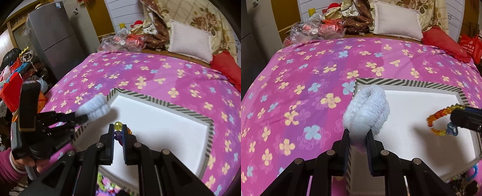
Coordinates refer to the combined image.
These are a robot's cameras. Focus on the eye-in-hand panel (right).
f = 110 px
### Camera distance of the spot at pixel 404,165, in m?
It's about 0.064m away.

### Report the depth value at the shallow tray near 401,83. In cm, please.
I'd estimate 24.0cm.

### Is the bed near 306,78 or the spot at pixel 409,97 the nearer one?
The closer one is the spot at pixel 409,97.

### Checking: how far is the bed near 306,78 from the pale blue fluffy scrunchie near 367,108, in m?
Straight line: 0.275m.

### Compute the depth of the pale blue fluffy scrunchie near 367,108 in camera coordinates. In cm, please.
Somewhere near 11.6cm.

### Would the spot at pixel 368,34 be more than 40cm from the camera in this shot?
yes

